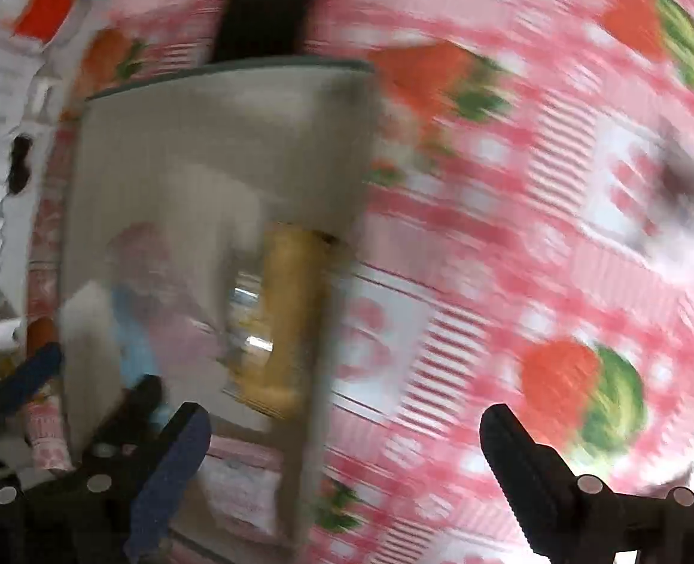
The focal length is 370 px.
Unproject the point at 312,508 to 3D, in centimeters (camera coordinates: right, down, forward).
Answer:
(-2.1, 13.7, 19.5)

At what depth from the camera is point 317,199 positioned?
0.181 metres

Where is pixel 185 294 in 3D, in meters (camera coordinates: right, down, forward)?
(-0.095, 0.007, 0.202)

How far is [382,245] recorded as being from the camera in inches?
6.96

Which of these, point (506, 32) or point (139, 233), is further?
point (139, 233)

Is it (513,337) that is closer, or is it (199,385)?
(513,337)

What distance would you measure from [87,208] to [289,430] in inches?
8.40

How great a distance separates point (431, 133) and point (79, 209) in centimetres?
25.0

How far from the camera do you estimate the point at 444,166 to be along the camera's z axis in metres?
0.167

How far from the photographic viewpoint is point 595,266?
150 millimetres

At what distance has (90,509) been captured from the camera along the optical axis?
4.9cm

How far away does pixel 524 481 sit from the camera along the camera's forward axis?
0.231 feet

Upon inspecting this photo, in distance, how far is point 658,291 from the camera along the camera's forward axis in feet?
0.460

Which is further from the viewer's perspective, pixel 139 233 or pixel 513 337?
pixel 139 233

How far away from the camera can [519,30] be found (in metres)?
0.149

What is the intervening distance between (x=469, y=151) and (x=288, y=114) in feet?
0.312

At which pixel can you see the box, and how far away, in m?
(219, 135), 0.192 m

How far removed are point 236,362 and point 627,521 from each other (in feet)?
0.621
